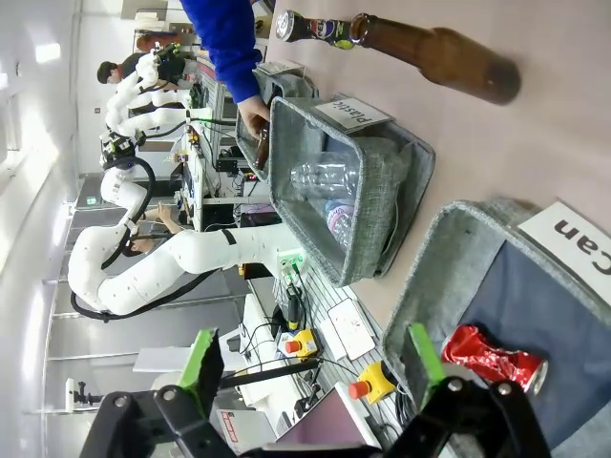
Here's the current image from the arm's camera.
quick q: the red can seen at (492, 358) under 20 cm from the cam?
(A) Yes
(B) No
B
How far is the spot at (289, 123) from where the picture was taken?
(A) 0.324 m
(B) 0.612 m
B
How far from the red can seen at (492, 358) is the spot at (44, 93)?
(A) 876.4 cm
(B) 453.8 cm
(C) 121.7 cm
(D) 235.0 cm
B
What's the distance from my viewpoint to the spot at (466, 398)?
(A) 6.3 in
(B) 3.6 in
B
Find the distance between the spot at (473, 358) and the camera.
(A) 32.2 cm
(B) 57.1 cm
A
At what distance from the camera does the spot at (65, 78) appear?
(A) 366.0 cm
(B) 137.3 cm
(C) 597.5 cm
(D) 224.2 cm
A
